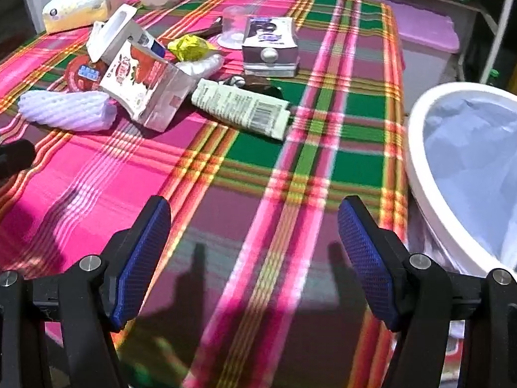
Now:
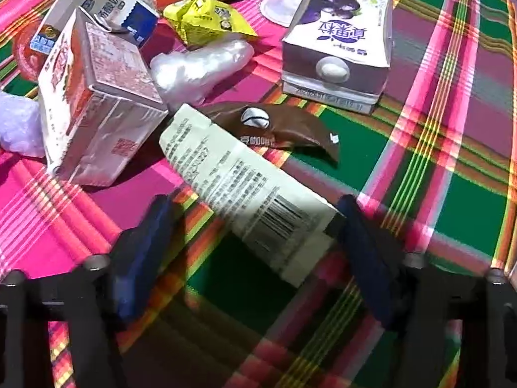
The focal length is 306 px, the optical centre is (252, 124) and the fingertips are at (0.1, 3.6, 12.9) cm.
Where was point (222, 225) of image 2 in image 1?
[236, 125]
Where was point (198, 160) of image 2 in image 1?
[216, 99]
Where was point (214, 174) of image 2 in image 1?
[226, 103]
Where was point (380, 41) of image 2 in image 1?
[290, 38]
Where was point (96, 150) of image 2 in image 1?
[162, 102]
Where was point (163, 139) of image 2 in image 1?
[194, 96]
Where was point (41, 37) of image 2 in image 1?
[86, 67]
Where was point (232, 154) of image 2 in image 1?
[232, 92]
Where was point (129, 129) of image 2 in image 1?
[179, 89]
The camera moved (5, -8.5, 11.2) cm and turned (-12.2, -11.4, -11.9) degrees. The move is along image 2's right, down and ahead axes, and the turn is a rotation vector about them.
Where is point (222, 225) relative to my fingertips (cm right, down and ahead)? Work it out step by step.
Same point in image 1: (236, 125)
Lens distortion: small
Corrected for the turn = (236, 125) rotated by (12.2, 11.4, 11.9) degrees = (304, 62)
Parallax in y = 62 - 225 = -163 px
Pixels from centre = 62 - 124 = -62 px
Depth = (focal length × move down - pixels from centre × move ahead) / parallax = (306 × (-8.5) - (-62) × 11.2) / (-163) = (-2601 - (-694.4)) / (-163) = -1906.6 / (-163) = 11.7 cm
Right of the camera = (x - centre x) × depth / focal length = (222 - 252) × 11.7 / 306 = -1.1 cm
Down from the camera = (y - centre y) × depth / focal length = (225 - 124) × 11.7 / 306 = 3.9 cm
Offset = (right, down, depth) - fingertips = (-1.1, 3.9, 11.7) - (0.1, 3.6, 12.9) = (-1.2, 0.3, -1.2) cm
If I closed now, would that point be between the fingertips? yes
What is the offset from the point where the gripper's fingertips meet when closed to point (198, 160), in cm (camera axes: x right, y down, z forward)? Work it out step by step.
Same point in image 1: (216, 99)
Lens distortion: small
Corrected for the turn = (216, 99) rotated by (12.2, 11.4, 11.9) degrees = (290, 31)
Parallax in y = 31 - 160 = -129 px
Pixels from centre = 31 - 124 = -93 px
Depth = (focal length × move down - pixels from centre × move ahead) / parallax = (306 × (-8.5) - (-93) × 11.2) / (-129) = (-2601 - (-1041.6)) / (-129) = -1559.4 / (-129) = 12.1 cm
Right of the camera = (x - centre x) × depth / focal length = (198 - 252) × 12.1 / 306 = -2.1 cm
Down from the camera = (y - centre y) × depth / focal length = (160 - 124) × 12.1 / 306 = 1.4 cm
Offset = (right, down, depth) - fingertips = (-2.1, 1.4, 12.1) - (0.1, 3.6, 12.9) = (-2.2, -2.2, -0.8) cm
If I closed now, would that point be between the fingertips? no
